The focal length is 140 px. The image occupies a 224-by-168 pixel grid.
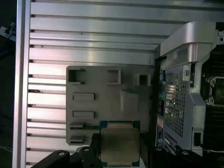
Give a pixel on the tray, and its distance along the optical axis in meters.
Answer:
(94,87), 0.359 meters

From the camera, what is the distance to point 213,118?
347 mm

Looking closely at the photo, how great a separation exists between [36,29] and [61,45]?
7.9cm

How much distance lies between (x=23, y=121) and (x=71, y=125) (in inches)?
5.51

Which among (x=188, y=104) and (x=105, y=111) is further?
(x=105, y=111)

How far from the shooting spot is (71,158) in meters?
0.106

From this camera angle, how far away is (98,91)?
359 millimetres

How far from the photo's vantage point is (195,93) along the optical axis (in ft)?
0.686

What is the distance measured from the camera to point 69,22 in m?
0.361

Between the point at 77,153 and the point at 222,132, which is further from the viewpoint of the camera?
the point at 222,132

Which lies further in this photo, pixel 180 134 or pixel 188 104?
pixel 180 134

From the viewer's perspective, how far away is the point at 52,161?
0.306 ft

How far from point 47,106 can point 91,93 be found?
0.129 meters

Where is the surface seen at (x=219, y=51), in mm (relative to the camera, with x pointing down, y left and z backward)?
(-86, -266, -337)

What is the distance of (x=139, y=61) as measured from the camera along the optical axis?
0.362 m

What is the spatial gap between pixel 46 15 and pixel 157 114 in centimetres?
38.7

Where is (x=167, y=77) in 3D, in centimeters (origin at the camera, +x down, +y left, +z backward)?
(-1.8, -12.2, -30.0)

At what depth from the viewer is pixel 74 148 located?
1.217 ft
